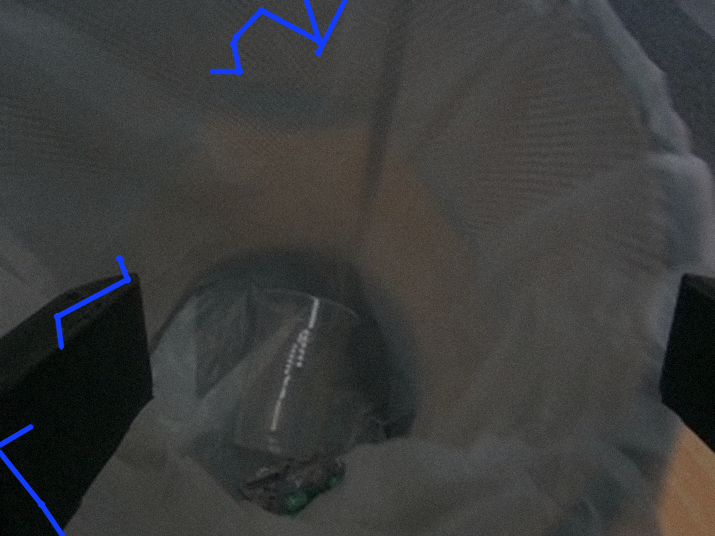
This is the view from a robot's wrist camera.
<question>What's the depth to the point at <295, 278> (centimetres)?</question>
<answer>The camera sees the point at <295, 278> at a depth of 37.5 centimeters.</answer>
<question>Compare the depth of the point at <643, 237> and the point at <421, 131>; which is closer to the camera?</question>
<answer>Out of the point at <643, 237> and the point at <421, 131>, closest to the camera is the point at <643, 237>.</answer>
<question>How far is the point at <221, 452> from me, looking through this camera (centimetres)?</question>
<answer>The point at <221, 452> has a depth from the camera of 32.6 centimeters.</answer>
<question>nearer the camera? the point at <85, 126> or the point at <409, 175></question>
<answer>The point at <85, 126> and the point at <409, 175> differ in depth, and the closer of them is the point at <85, 126>.</answer>
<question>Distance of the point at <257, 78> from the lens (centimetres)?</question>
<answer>In camera coordinates, the point at <257, 78> has a depth of 24.5 centimeters.</answer>
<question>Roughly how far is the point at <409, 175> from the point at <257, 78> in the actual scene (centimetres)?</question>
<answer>The 3D distance between the point at <409, 175> and the point at <257, 78> comes to 8.7 centimeters.</answer>
